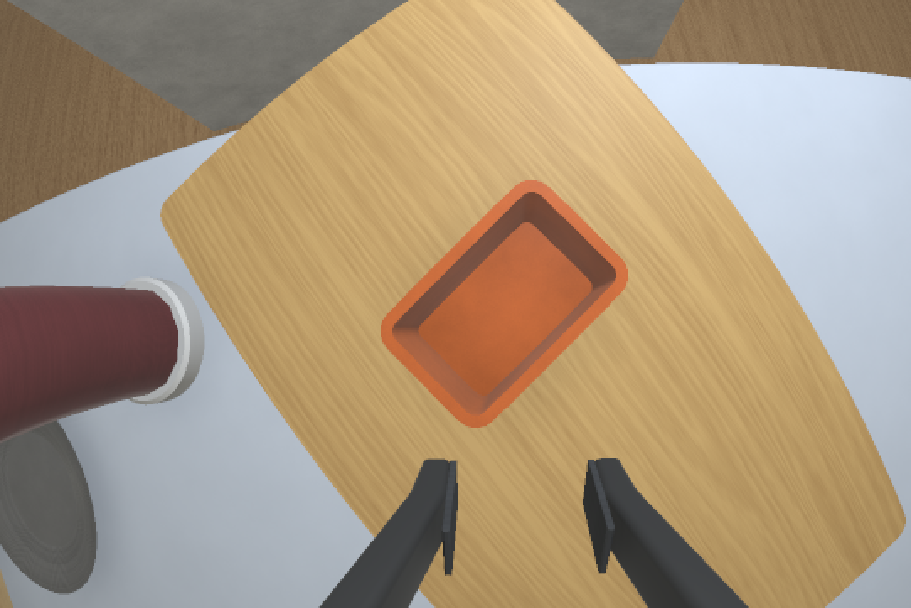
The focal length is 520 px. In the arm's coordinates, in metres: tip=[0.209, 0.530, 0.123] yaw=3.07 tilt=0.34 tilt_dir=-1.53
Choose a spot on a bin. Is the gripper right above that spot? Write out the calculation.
Bin: pixel (504, 304)
Going straight down, the gripper lands at: (515, 404)
Error right in the image ≈ -0.007 m
Error up in the image ≈ 0.061 m
Image right, in the arm's axes = (cos(yaw), sin(yaw)) = (cos(3.07), sin(3.07)) = (-0.997, 0.072)
Image up, in the arm's axes = (-sin(yaw), cos(yaw)) = (-0.072, -0.997)
Move = error right × image right + error up × image up = -0.007 × (-0.997, 0.072) + 0.061 × (-0.072, -0.997) = (0.003, -0.061) m
Goal = tip + move = (0.209, 0.530) + (0.003, -0.061) = (0.212, 0.469) m
Length of the move = √(0.003² + (-0.061)²) = 0.061 m
Lined up (within 0.02 m)? 0.061 ≥ 0.02, so no
